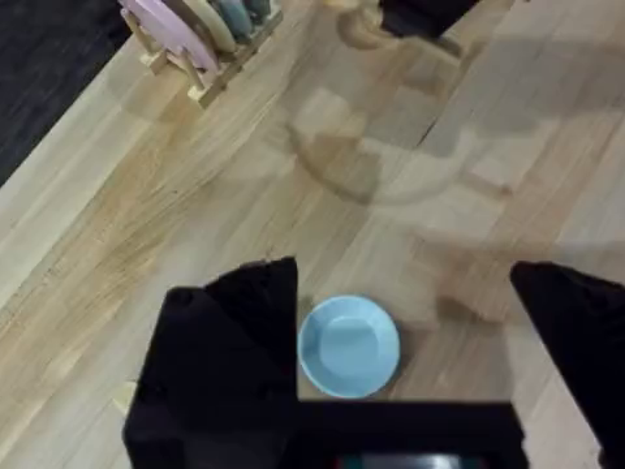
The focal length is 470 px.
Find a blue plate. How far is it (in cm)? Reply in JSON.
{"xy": [347, 343], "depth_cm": 37.7}
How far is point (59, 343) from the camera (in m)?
0.408
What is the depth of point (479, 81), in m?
0.434
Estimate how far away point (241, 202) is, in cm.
42.7
